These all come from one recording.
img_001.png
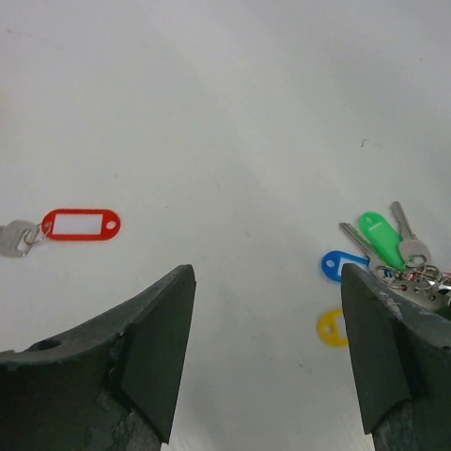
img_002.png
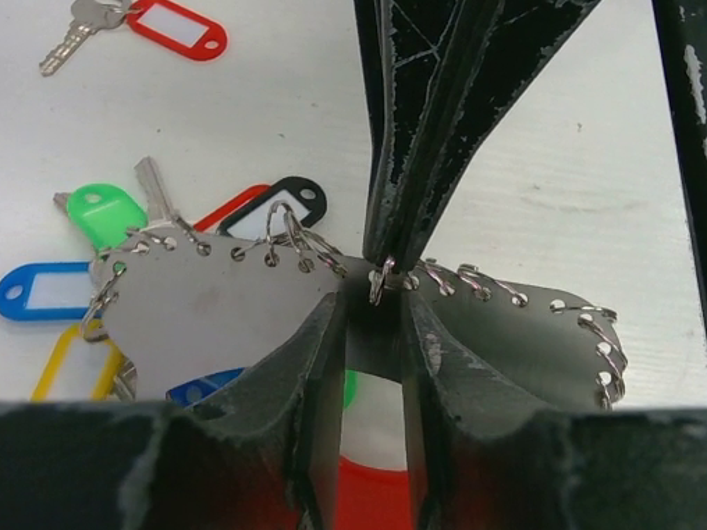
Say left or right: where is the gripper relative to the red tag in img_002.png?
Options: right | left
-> right
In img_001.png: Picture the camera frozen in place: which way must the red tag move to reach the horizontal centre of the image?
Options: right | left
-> right
